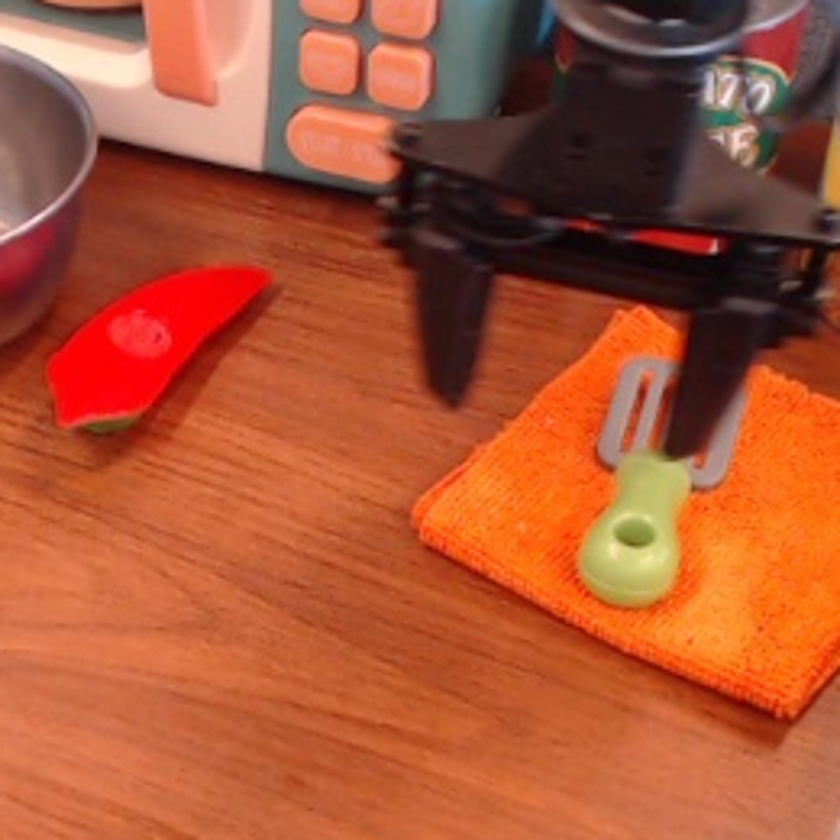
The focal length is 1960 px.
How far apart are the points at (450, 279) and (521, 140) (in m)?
0.034
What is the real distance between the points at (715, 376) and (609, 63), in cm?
7.9
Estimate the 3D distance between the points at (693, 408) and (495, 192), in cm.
6.8
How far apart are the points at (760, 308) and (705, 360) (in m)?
0.019
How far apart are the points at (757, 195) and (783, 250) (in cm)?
1.4
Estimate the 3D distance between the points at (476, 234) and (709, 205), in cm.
5.2
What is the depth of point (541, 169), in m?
0.433
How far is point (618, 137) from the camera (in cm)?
41.2
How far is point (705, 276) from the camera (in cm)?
43.8
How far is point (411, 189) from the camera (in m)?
0.449
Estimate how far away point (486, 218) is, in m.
0.450
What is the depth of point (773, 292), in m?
0.429
